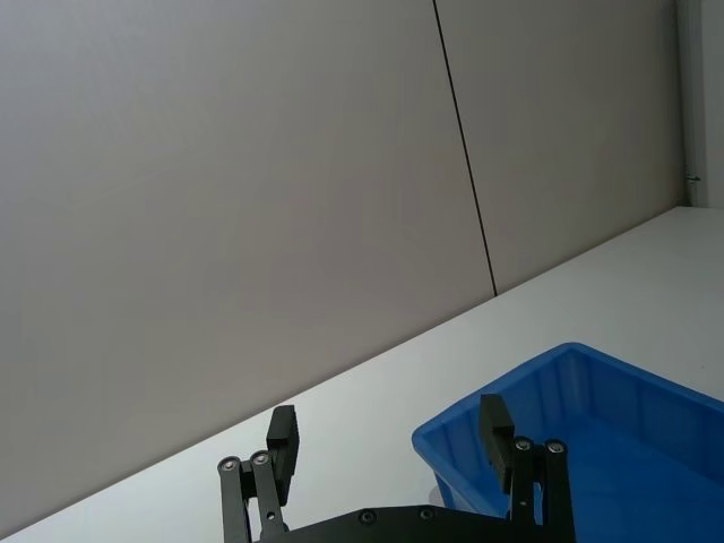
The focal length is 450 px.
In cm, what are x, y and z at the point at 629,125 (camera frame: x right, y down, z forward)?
(42.9, -22.6, 71.4)

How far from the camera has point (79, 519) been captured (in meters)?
0.46

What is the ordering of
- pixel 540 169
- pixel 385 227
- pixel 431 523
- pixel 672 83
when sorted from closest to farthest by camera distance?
pixel 431 523, pixel 385 227, pixel 540 169, pixel 672 83

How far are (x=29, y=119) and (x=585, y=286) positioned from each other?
2.246 feet

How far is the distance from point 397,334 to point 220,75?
391 mm

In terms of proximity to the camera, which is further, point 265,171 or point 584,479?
point 265,171

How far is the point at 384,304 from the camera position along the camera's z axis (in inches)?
23.87

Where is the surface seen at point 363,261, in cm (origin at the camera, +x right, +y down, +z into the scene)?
(0.0, -0.4, 58.2)

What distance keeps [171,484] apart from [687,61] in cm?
94.6

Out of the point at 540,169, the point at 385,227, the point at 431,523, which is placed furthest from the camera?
the point at 540,169

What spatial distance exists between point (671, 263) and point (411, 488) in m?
0.49

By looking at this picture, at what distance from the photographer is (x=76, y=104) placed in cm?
43.0

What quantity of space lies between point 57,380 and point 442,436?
1.309 feet

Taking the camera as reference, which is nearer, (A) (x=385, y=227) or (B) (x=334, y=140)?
(B) (x=334, y=140)

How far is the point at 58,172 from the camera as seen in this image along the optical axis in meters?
0.43

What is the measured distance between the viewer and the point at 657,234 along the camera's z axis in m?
0.71

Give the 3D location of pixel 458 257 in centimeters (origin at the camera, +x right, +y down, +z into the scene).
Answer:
(13.6, -1.1, 64.2)

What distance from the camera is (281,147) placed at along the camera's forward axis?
1.686 ft

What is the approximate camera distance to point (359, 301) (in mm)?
590

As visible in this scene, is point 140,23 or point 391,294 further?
point 391,294

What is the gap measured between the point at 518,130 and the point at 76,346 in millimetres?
620

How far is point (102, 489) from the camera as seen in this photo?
0.50 metres

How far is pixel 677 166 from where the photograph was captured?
0.77 meters
